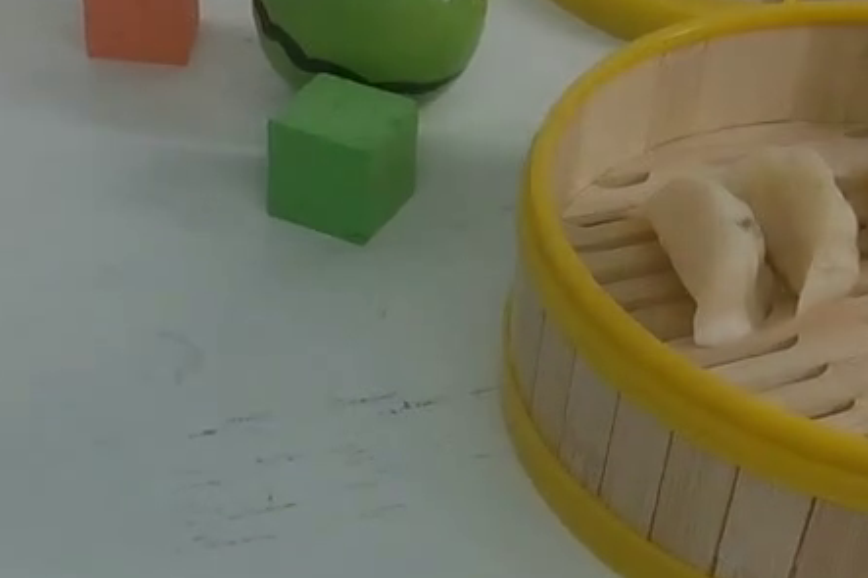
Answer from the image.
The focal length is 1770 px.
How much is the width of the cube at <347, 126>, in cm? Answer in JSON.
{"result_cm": 4.8}
